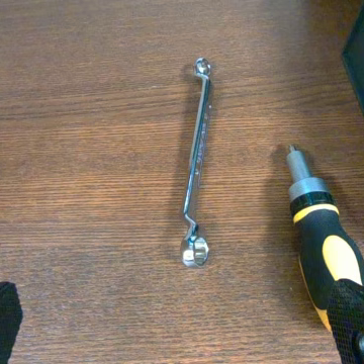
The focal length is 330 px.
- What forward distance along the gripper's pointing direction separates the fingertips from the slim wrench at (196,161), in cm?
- About 13.5 cm.
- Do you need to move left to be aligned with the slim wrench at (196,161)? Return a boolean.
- false
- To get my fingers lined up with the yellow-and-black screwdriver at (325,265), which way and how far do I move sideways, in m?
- Just about 0.073 m to the right.
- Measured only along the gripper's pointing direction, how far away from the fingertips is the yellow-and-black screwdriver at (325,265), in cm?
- About 5.5 cm.
